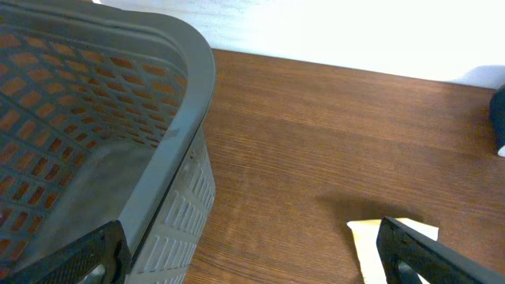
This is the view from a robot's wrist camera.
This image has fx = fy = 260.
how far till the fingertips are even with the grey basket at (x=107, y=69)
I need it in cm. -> The along-axis distance from the fingertips to the grey basket works out to 20.4 cm.
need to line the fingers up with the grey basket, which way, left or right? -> The lateral correction needed for the grey basket is to the left.
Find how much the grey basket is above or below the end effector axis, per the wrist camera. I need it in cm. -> Viewed through the wrist-mounted camera, the grey basket is displaced vertically from the gripper's boresight by 2.3 cm up.
